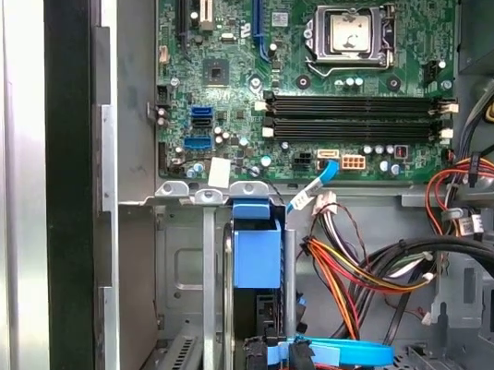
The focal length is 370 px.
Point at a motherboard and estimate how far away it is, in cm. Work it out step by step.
Pixel: (281, 84)
Opposite edges: (157, 87), (452, 87)
Size in the image = 452 - 157 = 295 px
Actual size ≈ 24.5 cm
Distance = focal length × actual size / size in the image = 370 × 24.5 / 295 = 30.7 cm
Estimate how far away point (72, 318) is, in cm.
14.9
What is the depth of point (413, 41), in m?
0.301
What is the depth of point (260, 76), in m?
0.302
